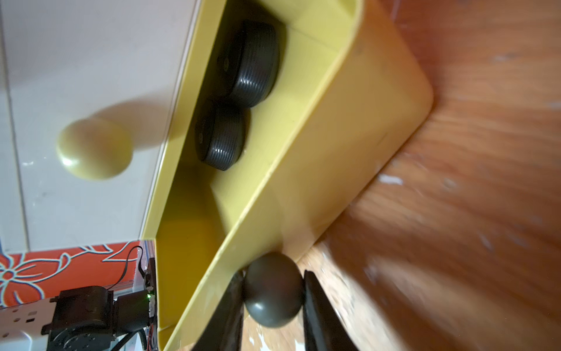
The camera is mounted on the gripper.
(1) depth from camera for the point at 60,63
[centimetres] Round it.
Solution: 7cm
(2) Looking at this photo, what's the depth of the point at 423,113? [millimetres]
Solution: 74mm
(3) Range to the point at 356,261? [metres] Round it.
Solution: 0.10m
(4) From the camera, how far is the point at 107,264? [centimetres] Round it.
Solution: 64cm
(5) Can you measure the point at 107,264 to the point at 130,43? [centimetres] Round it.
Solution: 81cm
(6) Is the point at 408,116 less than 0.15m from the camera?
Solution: yes
